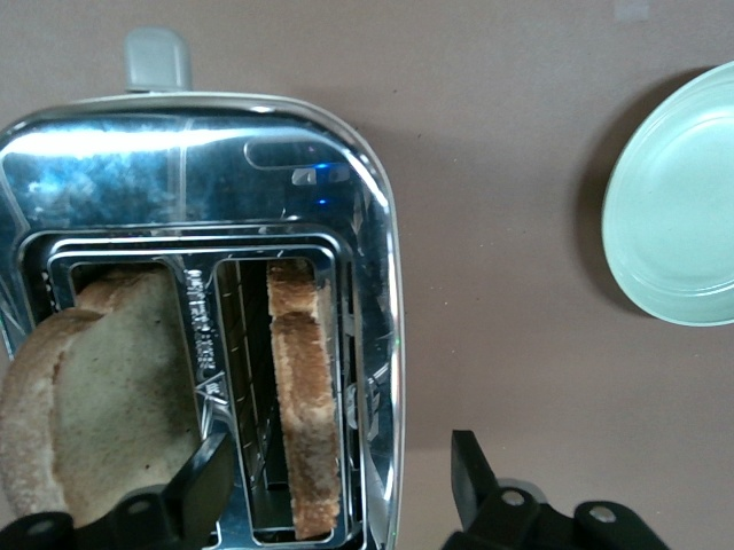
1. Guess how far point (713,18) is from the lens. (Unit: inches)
About 12.1 inches
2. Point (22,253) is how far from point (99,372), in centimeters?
About 5.1 centimeters
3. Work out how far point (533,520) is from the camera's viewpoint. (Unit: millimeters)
About 101 millimeters
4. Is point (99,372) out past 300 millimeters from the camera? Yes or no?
No
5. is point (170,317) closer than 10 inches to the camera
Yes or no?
Yes
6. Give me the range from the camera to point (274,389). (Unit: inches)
About 9.1 inches
